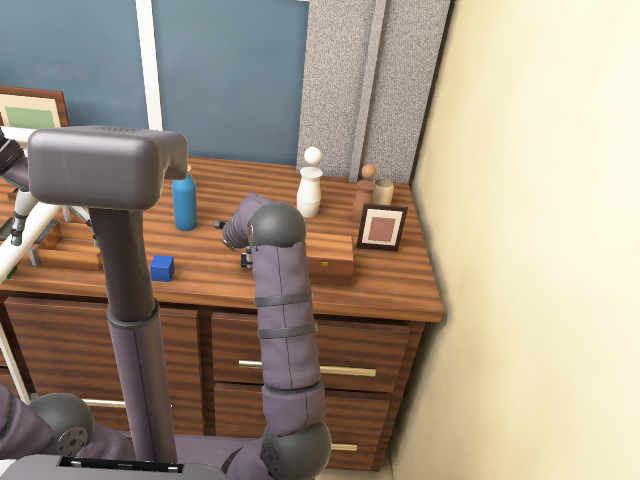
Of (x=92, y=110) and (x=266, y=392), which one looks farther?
(x=92, y=110)

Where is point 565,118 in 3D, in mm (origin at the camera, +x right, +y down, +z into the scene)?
(414, -205, 850)

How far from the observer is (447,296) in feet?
4.598

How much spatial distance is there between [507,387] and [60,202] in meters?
0.877

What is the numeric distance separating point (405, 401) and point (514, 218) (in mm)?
976

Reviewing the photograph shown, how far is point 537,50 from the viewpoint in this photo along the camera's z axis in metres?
0.975

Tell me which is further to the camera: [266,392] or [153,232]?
[153,232]

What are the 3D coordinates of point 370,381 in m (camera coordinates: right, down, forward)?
(0.150, 0.420, 1.499)

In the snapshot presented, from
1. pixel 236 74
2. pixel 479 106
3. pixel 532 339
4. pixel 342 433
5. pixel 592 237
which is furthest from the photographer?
pixel 236 74

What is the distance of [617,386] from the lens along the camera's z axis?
662 millimetres

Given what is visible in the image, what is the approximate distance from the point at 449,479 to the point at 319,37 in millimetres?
1335

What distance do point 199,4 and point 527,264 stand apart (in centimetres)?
132.7

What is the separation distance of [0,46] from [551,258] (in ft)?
6.082

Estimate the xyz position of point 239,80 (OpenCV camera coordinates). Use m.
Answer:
(-0.285, -0.565, 1.788)

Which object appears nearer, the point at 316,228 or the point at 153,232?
the point at 153,232

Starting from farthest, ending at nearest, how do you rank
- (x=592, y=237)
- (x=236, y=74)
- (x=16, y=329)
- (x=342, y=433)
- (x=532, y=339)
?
(x=236, y=74)
(x=342, y=433)
(x=16, y=329)
(x=532, y=339)
(x=592, y=237)

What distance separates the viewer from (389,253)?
1545mm

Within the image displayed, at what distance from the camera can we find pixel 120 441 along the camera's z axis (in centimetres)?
86.4

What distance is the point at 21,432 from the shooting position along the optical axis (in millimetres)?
716

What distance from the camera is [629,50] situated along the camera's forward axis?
695mm

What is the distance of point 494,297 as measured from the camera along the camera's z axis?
1.081 m

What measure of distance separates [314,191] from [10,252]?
2.779 ft

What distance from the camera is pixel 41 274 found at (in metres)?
1.319
